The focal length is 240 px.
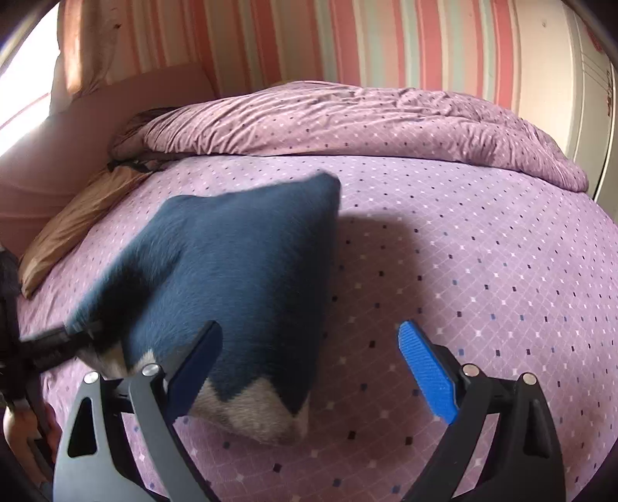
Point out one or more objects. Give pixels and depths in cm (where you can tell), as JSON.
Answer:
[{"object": "tan pillow", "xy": [77, 224]}, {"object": "bunched duvet", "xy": [347, 115], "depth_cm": 57.7}, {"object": "sweater", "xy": [231, 263], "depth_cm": 19.2}, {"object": "bed sheet", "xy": [482, 270], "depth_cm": 27.8}]

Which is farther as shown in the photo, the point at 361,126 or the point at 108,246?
the point at 361,126

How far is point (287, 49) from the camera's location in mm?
1119

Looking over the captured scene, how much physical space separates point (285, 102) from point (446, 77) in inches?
45.11

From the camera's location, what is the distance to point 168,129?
714 millimetres

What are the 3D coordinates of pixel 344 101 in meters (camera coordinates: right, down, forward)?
(0.109, -0.476, 0.628)

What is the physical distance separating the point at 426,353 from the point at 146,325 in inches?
7.92

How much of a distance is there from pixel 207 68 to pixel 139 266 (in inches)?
74.62

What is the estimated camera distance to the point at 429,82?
1.038m

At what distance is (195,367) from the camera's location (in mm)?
79

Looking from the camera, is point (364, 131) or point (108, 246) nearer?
point (108, 246)

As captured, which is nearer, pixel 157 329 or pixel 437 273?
pixel 157 329

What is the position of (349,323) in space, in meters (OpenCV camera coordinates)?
(0.044, 0.076, 0.253)

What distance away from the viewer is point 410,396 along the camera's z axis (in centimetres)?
18.3

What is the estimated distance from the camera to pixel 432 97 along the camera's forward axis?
611 mm

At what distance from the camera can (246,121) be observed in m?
0.635

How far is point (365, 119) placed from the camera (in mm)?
562

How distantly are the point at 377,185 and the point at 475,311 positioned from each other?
1.043 feet
